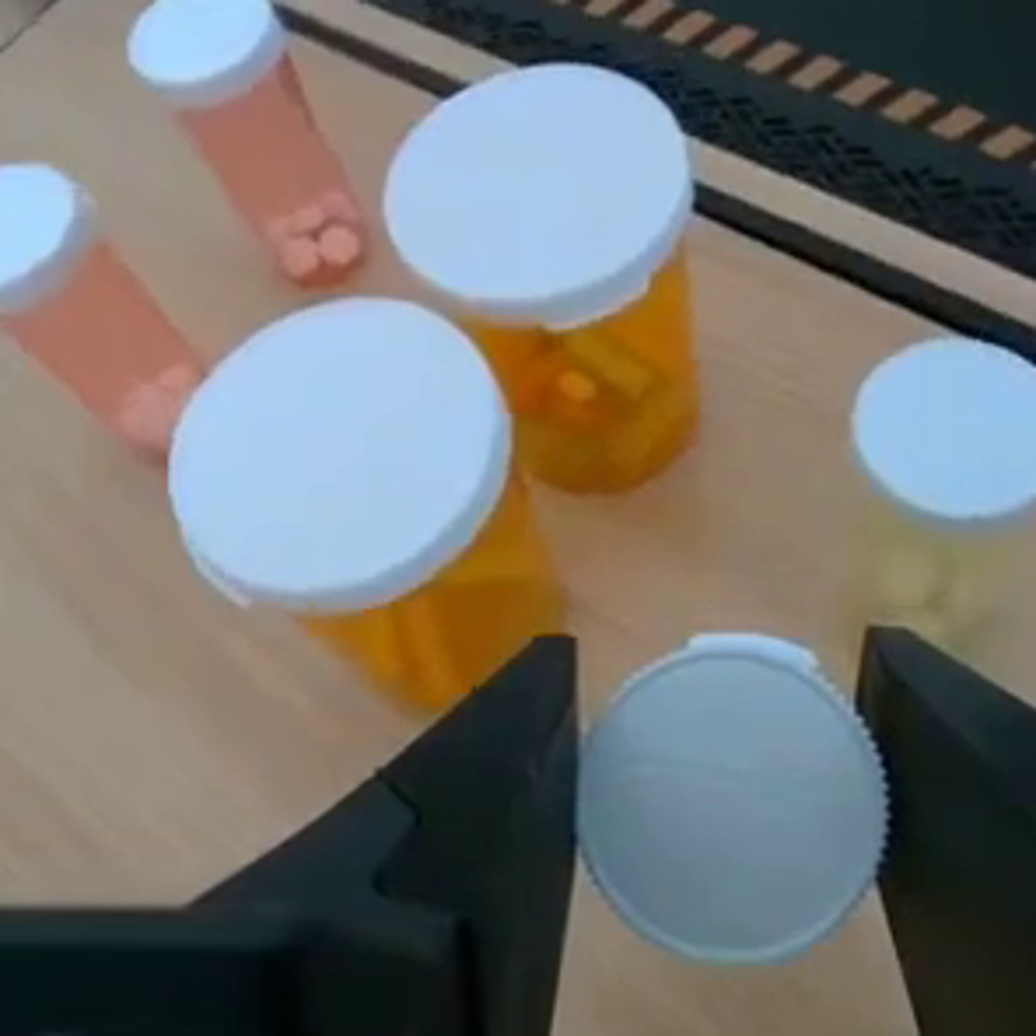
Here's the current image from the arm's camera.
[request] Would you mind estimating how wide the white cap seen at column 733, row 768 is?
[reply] 24 mm.
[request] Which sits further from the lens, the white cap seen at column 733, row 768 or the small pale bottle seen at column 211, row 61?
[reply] The small pale bottle.
